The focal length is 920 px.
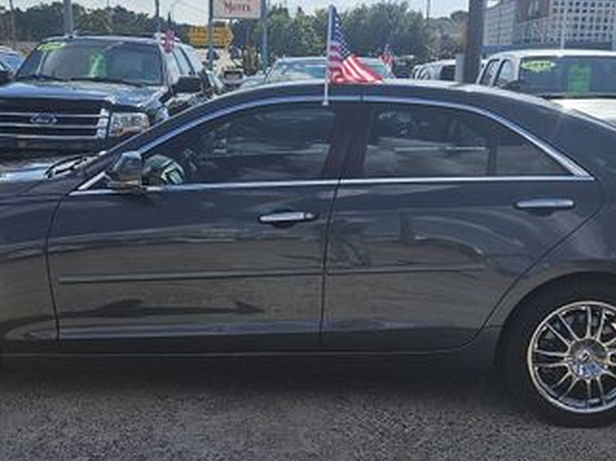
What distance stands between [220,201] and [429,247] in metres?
0.99

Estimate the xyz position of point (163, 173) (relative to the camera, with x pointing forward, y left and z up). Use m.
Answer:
(4.36, 0.69, 0.27)

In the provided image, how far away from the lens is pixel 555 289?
425cm

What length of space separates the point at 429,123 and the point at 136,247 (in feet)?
4.92

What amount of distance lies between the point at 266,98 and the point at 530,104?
50.4 inches

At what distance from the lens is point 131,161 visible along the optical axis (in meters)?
4.22

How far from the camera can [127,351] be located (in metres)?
4.37

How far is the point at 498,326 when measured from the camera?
428 cm

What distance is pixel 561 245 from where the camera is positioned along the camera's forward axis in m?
4.18

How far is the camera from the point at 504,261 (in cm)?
421

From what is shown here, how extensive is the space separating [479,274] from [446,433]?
2.45 ft

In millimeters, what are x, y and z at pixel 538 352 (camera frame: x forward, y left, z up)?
(4307, -1086, -577)

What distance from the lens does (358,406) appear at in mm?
4500

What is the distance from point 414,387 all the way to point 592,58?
6.79 meters

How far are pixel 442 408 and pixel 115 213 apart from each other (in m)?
1.84

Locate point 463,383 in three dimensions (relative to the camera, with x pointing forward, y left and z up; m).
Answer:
(4.84, -0.83, -0.81)

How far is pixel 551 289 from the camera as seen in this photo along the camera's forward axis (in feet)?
14.0

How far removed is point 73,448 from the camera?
13.1 ft
